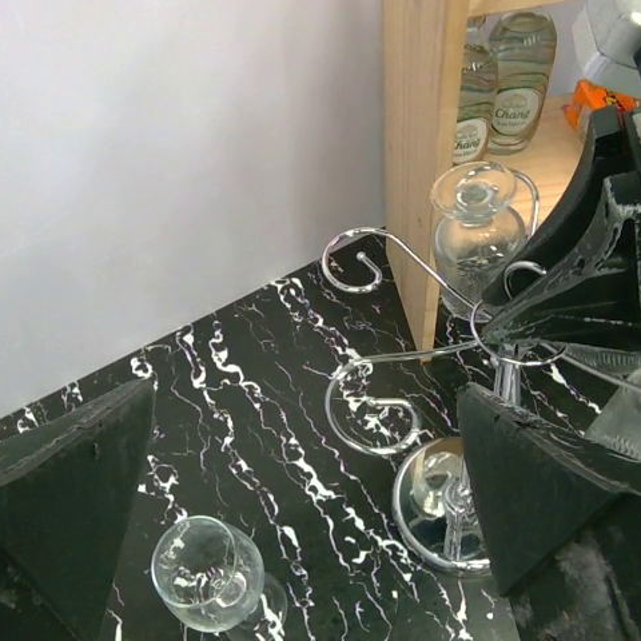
<question>right shift needed to reach the rack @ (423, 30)?</question>
<answer>Yes</answer>
<question>What's the depth to the rack? Roughly is fine.</question>
<answer>39cm</answer>
